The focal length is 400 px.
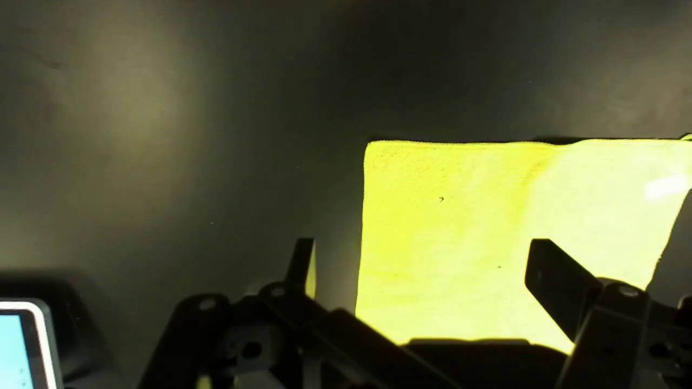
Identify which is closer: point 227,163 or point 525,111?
point 525,111

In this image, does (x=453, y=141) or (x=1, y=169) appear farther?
(x=1, y=169)

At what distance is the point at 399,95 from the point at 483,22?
0.298 feet

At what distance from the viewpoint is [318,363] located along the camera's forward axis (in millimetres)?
94

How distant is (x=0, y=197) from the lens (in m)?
0.442

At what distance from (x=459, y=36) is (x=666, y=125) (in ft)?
0.681

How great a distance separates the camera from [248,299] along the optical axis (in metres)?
0.120

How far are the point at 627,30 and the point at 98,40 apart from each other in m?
0.463

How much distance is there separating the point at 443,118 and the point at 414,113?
0.091 ft

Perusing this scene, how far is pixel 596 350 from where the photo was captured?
84 mm

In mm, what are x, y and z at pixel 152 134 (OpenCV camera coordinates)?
(-196, -63, 398)

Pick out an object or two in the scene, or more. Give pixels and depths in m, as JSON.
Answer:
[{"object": "towel", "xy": [443, 227], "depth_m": 0.417}]

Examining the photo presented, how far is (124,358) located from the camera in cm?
53.3

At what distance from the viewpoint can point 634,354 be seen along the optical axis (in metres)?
0.084

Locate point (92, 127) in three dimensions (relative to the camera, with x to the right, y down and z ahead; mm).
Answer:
(-257, -70, 399)

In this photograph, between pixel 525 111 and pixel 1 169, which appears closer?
pixel 525 111

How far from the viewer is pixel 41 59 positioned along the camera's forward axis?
375mm

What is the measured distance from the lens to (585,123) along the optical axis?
364 millimetres
